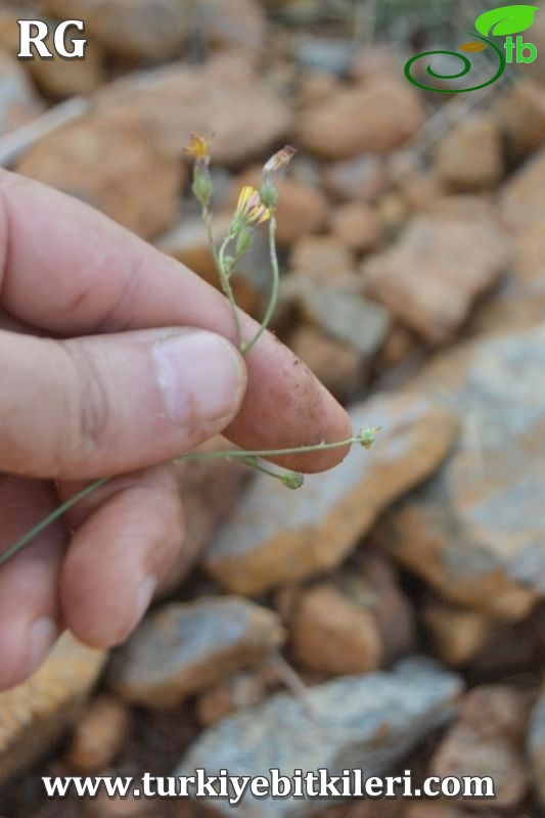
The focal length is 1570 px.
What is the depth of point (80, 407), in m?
0.28
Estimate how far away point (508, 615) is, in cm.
40.6
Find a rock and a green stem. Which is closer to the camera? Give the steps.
Rock: pixel (329, 501), depth ≈ 41.2 cm
Green stem: pixel (264, 452), depth ≈ 29.3 cm
Depths: 29.3 < 41.2
Closer to the camera: green stem
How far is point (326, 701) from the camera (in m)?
0.39
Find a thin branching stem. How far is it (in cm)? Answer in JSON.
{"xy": [274, 287], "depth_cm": 28.4}
